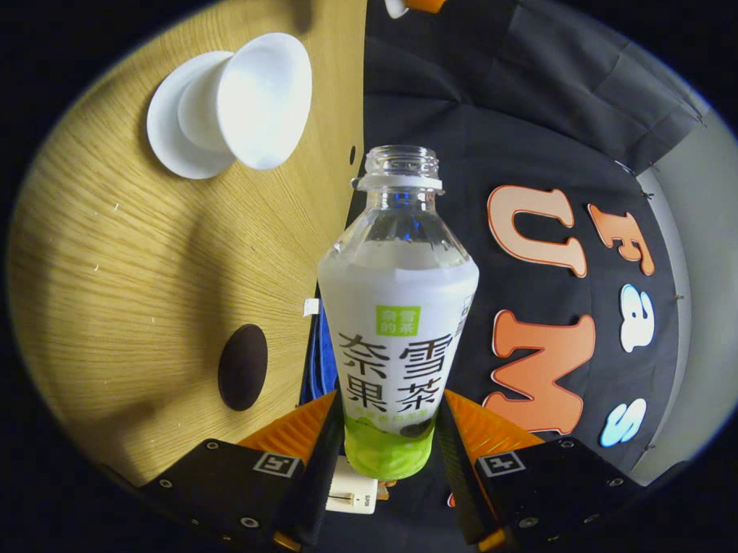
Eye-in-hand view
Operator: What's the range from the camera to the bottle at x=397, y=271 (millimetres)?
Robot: approx. 71 mm
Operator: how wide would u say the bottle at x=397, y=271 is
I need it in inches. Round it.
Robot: approx. 2 in
